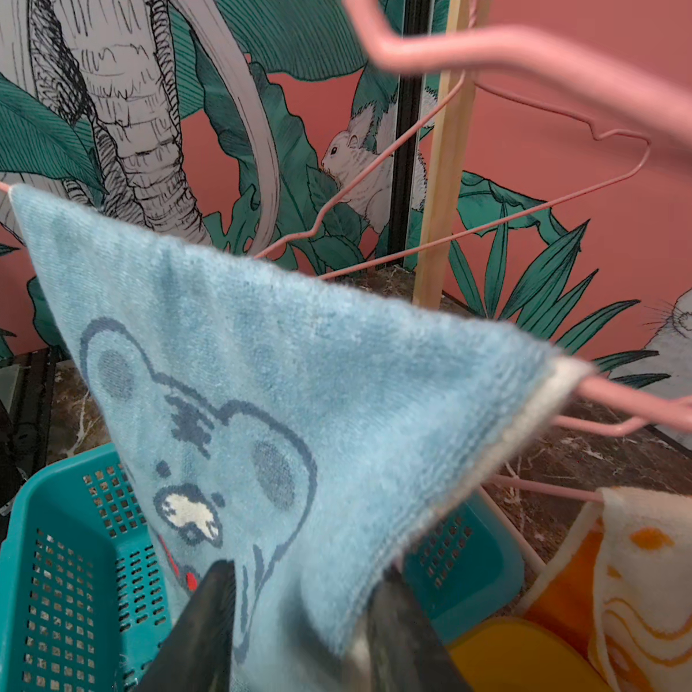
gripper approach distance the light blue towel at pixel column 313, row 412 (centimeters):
1.8
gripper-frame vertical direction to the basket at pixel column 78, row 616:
down
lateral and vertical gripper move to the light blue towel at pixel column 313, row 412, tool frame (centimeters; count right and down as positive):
[0.4, -3.3]
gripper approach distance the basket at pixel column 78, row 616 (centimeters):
13.6
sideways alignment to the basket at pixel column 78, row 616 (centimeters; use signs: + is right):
-18.4
